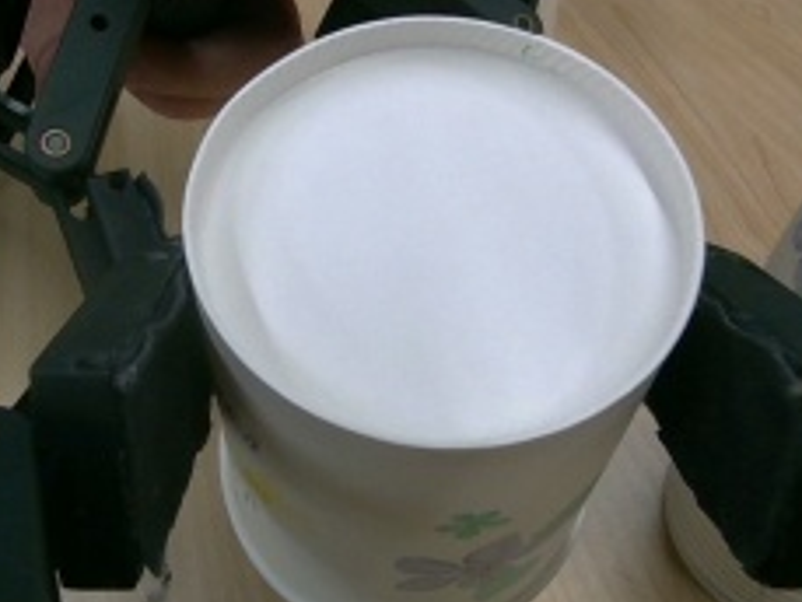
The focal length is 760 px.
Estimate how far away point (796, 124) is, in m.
0.33
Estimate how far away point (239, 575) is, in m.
0.25
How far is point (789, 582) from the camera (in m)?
0.07
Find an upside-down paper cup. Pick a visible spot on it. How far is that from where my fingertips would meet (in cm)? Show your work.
Where the fingertips would meet: pixel (422, 292), depth ≈ 11.2 cm
Upside-down paper cup: pixel (439, 337), depth ≈ 7.8 cm
Ahead = object depth - fingertip depth = 7.8 - 11.2 = -3.4 cm
Right of the fingertips ≈ -0.1 cm
Down from the fingertips ≈ 0.3 cm
Total distance = √(ahead² + right² + down²) = √((-3.4)² + (-0.1)² + 0.3²) = 3.4 cm
